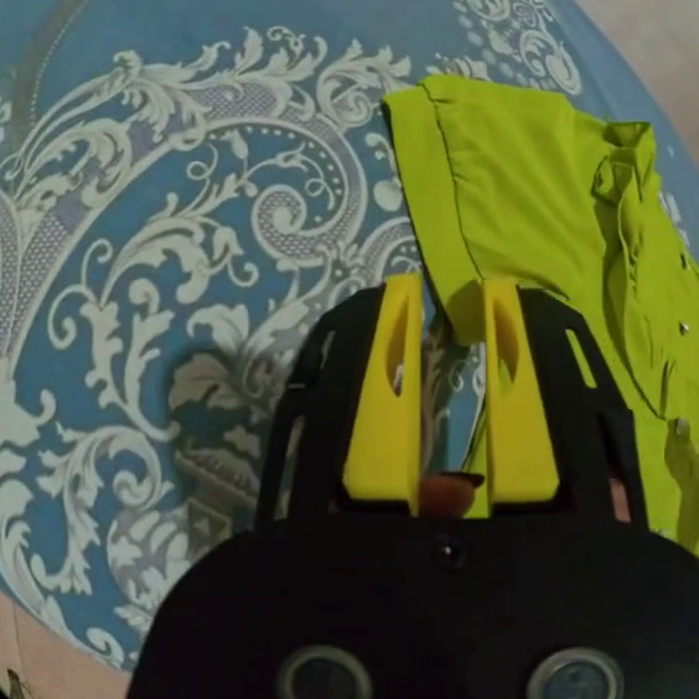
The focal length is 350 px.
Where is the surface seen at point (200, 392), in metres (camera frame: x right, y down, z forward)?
(-0.078, 0.023, 0.179)

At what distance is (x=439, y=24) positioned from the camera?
259 mm

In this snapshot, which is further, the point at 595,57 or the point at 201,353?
the point at 595,57

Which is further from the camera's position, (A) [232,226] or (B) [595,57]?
(B) [595,57]

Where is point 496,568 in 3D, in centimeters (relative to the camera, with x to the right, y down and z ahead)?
(2.1, 3.6, 4.8)

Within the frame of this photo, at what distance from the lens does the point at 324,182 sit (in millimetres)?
211

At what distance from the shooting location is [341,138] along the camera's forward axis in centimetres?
21.6

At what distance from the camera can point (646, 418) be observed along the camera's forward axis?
0.995ft

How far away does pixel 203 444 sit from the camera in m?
0.177

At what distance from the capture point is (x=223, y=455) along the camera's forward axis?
18.0 cm

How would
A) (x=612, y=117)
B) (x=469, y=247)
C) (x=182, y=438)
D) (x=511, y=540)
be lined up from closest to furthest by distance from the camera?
1. (x=511, y=540)
2. (x=182, y=438)
3. (x=469, y=247)
4. (x=612, y=117)

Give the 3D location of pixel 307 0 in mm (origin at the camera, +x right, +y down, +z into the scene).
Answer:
(-63, -296, 212)

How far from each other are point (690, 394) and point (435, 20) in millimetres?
620

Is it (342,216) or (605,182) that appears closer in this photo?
(342,216)

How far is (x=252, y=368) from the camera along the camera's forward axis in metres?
0.189

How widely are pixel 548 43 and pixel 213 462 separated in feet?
2.094

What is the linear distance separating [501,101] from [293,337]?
0.920 ft

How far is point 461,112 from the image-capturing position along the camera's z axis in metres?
0.235

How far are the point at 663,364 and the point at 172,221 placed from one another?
0.534 meters

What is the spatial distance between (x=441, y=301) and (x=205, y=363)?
0.153m

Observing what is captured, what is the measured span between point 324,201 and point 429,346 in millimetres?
115

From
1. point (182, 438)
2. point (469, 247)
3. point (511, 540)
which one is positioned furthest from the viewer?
point (469, 247)

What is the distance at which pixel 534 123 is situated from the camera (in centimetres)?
24.9
